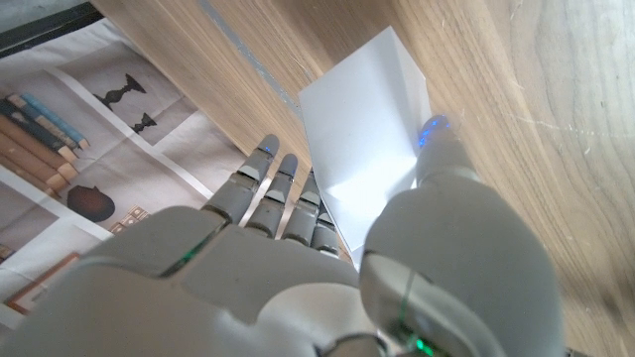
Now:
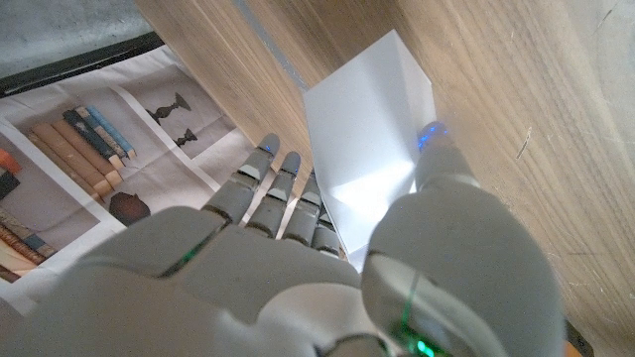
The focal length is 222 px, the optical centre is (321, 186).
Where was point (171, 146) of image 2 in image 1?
[128, 133]
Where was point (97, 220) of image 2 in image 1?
[56, 216]
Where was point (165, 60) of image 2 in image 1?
[108, 36]
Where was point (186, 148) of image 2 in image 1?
[145, 134]
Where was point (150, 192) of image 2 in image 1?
[111, 184]
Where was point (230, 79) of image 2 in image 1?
[184, 59]
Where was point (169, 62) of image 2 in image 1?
[113, 38]
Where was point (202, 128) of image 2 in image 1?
[161, 111]
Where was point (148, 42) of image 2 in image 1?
[83, 14]
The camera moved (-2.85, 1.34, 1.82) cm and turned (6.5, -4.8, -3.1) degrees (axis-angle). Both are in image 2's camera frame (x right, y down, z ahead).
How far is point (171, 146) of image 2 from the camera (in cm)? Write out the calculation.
Same point in image 1: (128, 133)
Lens distortion: small
With the camera's turn undone = (128, 133) rotated by (-6.5, 4.8, 3.1) degrees = (164, 153)
Parallax in x = 164 - 171 = -7 px, too small to triangulate
Depth ~ 48.1 cm
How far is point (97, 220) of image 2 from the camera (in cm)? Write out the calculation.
Same point in image 1: (56, 216)
Lens distortion: small
With the camera's turn undone = (56, 216) rotated by (-6.5, 4.8, 3.1) degrees = (91, 225)
Parallax in x = 91 - 97 = -6 px, too small to triangulate
Depth ~ 39.7 cm
